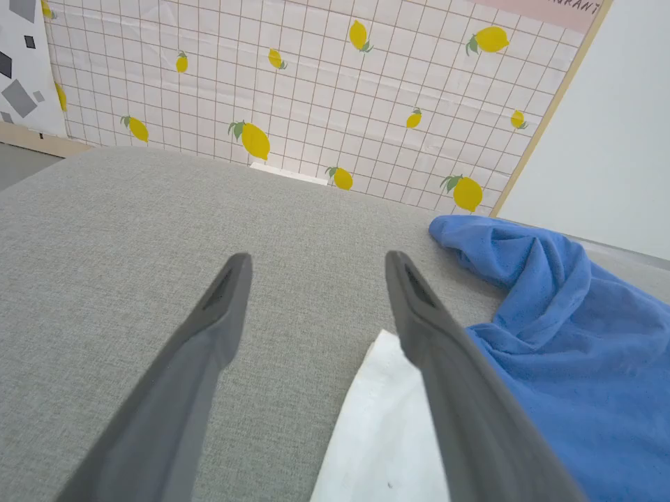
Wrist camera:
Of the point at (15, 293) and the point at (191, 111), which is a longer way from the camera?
Measured from the camera, the farther of the point at (15, 293) and the point at (191, 111) is the point at (191, 111).
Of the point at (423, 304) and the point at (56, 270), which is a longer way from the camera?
Measured from the camera, the farther of the point at (423, 304) and the point at (56, 270) is the point at (56, 270).
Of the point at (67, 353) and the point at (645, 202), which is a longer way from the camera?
Measured from the camera, the farther of the point at (67, 353) and the point at (645, 202) is the point at (645, 202).
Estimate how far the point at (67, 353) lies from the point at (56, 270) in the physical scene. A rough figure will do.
Measured point to point, the point at (56, 270) and the point at (67, 353) are 3 inches apart.
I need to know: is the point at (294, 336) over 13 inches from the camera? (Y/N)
N
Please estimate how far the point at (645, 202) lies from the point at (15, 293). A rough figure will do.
The straight-line distance between the point at (645, 202) and the point at (15, 293) is 58 inches.
